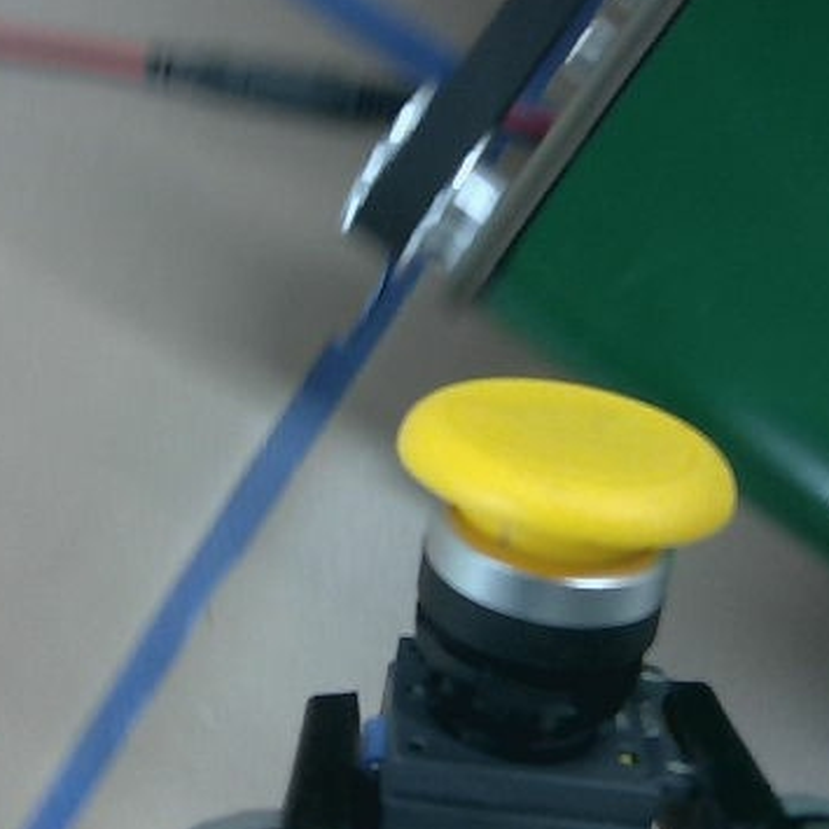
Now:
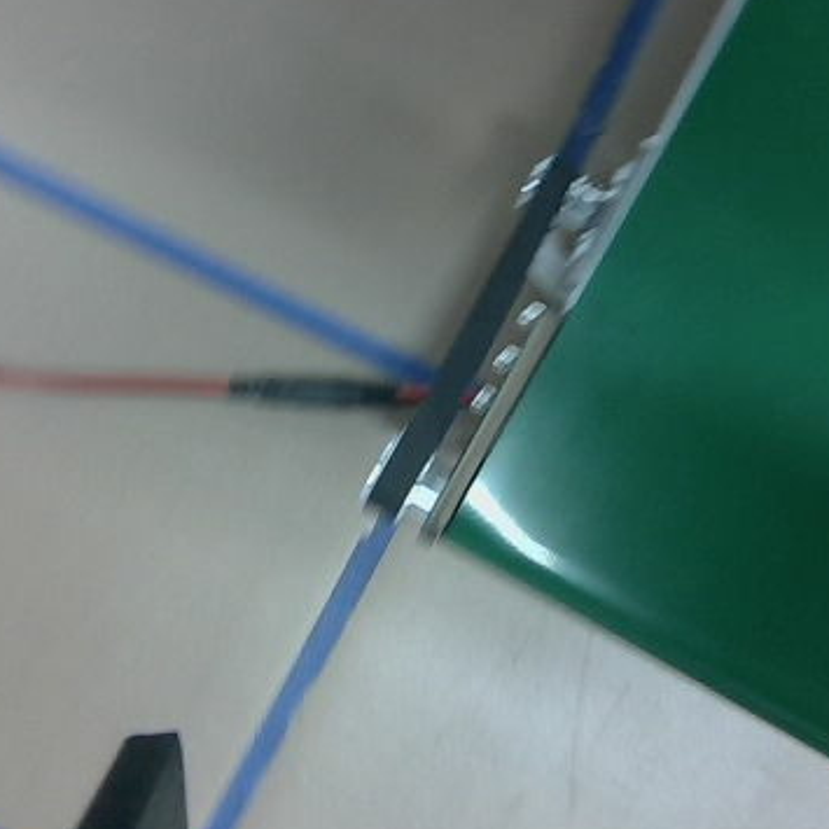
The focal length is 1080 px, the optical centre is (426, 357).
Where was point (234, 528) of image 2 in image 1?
[118, 319]
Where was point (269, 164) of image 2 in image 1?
out of view
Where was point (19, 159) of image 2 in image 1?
out of view
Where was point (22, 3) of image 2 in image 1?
out of view
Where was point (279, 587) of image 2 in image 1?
[185, 415]
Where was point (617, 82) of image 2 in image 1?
out of view
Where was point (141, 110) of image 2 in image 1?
out of view
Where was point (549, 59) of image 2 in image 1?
out of view
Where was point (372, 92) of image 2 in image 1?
out of view
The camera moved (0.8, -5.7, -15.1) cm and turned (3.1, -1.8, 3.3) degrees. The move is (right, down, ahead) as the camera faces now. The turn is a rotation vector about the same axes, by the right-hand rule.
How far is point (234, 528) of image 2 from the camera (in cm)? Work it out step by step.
In image 1: (118, 319)
Lens distortion: small
Without the rotation = (118, 319) rotated by (-3.1, 1.8, -3.3) degrees = (154, 394)
Shift in y = 394 - 528 = -134 px
Pixels from centre = 394 - 357 = 37 px
Depth = (focal length * move down - pixels from centre * move ahead) / shift = (1080 * (-5.7) - 37 * (-15.1)) / (-134) = (-6156 - (-558.7)) / (-134) = -5597.3 / (-134) = 41.8 cm
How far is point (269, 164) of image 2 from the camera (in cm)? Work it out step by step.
In image 1: out of view, so can't triangulate
Depth by eye ~ 40.2 cm
